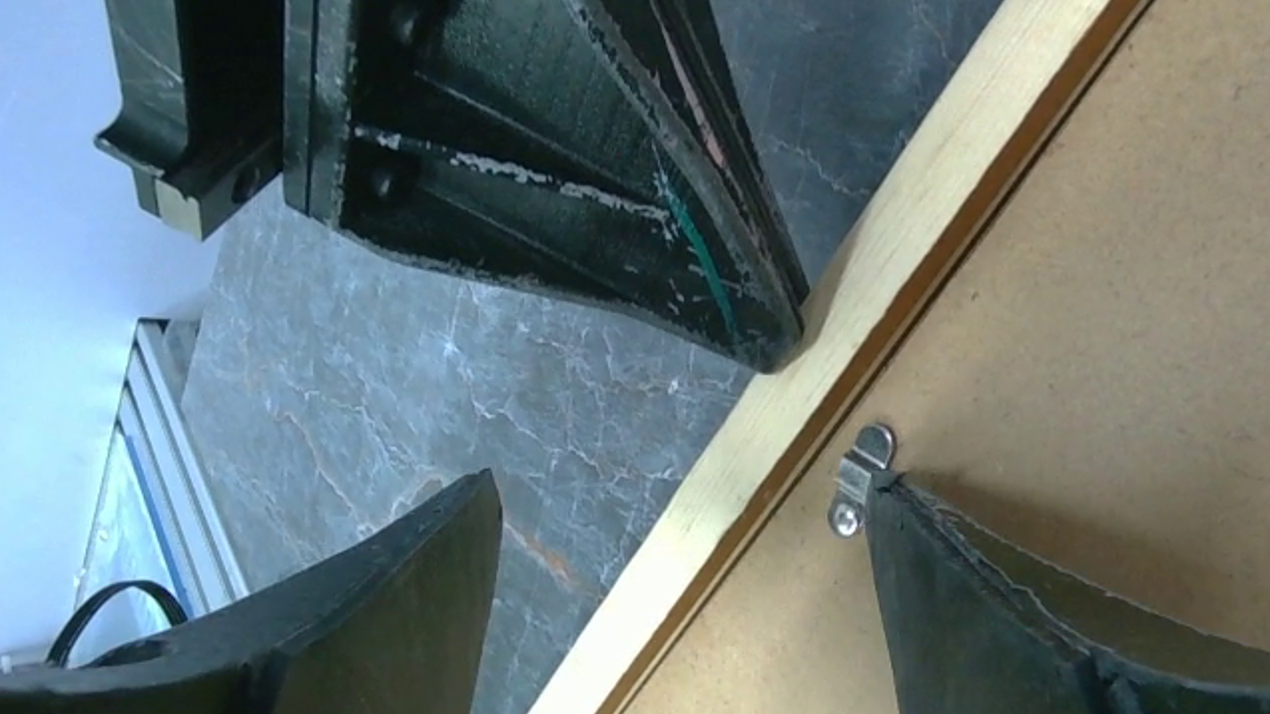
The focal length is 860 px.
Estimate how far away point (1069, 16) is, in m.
0.12
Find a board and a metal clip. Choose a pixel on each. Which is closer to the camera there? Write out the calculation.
Board: at (1209, 381), depth ≈ 11.9 cm
Metal clip: at (868, 459), depth ≈ 15.6 cm
Compare the depths: 11.9 < 15.6
Closer: board
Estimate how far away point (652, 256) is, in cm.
14.4
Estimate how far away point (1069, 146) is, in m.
0.13
